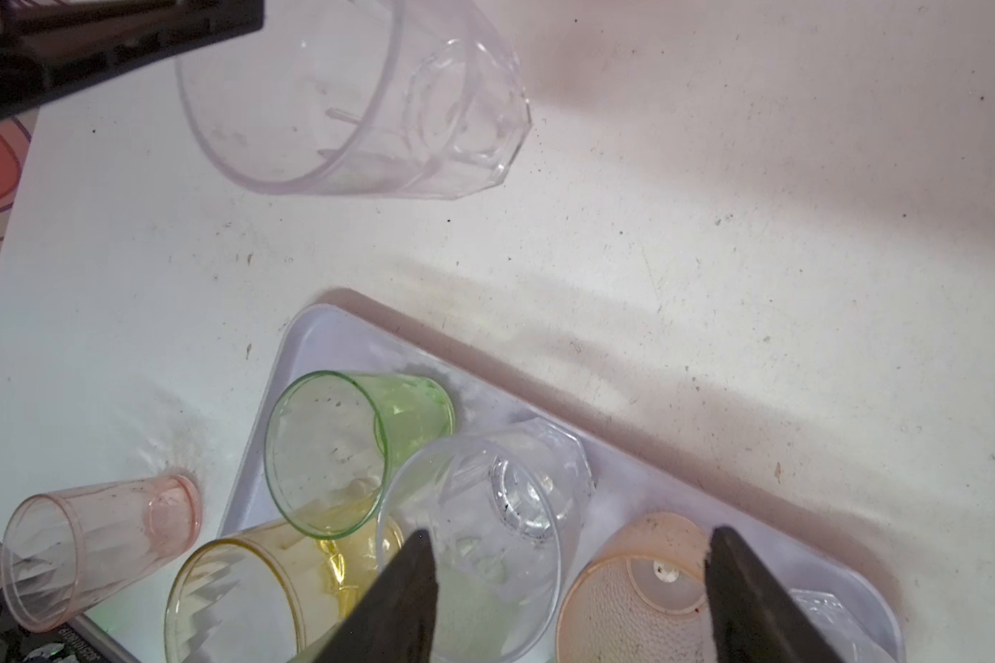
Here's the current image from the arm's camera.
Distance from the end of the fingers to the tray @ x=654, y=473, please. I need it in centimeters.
approx 17.6 cm
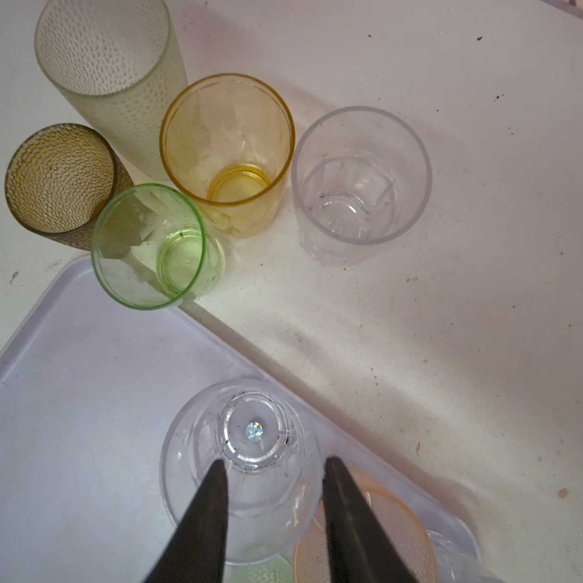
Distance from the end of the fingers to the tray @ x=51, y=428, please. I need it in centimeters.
approx 24.5 cm
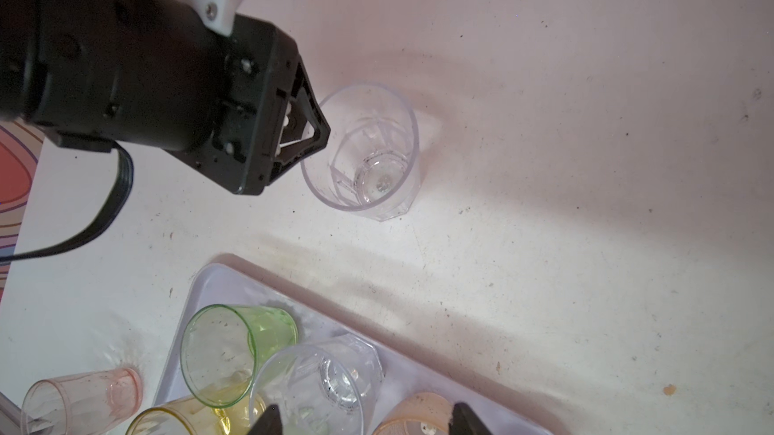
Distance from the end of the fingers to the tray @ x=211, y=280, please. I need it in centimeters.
approx 30.0 cm
